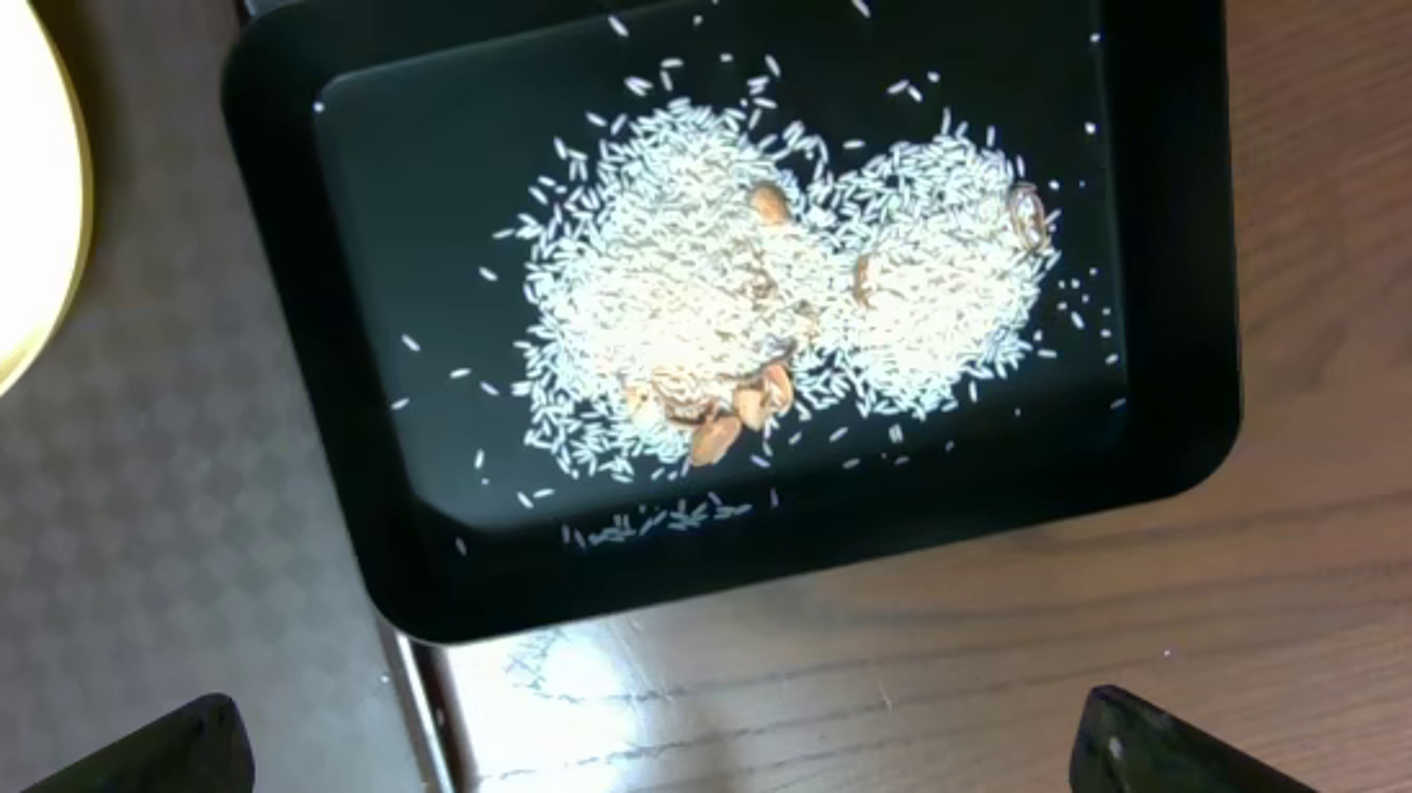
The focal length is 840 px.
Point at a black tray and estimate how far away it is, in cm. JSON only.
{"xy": [1091, 436], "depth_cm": 29.1}
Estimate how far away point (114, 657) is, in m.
0.298
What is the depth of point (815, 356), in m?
0.280
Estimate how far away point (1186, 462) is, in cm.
26.5
